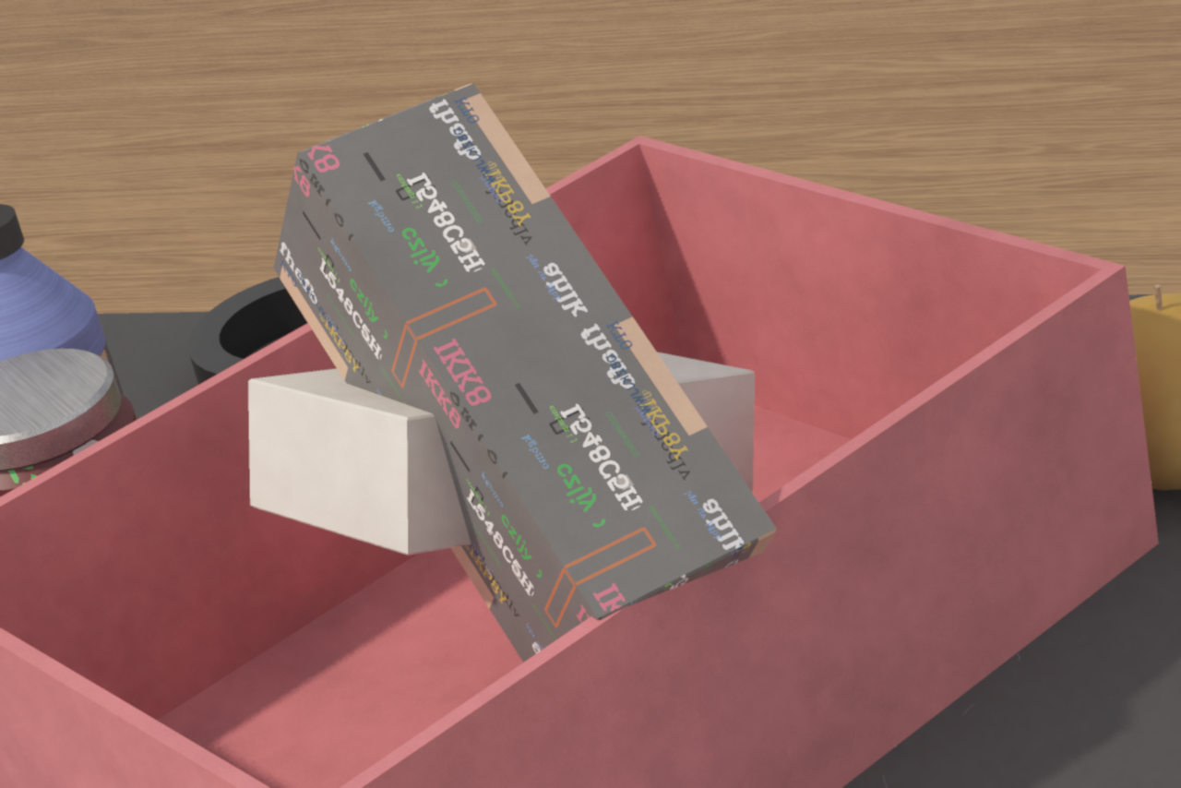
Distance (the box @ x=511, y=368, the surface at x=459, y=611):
0.226 m
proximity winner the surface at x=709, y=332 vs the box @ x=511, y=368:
The box @ x=511, y=368
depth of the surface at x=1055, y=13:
3.106 m
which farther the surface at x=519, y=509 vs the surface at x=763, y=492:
The surface at x=763, y=492
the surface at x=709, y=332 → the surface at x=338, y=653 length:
0.225 m
